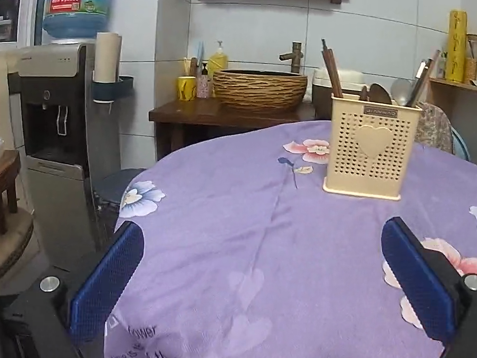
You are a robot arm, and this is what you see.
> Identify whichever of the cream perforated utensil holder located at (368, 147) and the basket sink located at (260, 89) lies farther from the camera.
basket sink
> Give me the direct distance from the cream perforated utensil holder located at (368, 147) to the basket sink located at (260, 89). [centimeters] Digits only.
64.0
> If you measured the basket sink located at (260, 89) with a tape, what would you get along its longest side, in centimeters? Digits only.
34.0
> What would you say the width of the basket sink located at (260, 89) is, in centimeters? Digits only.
14.2
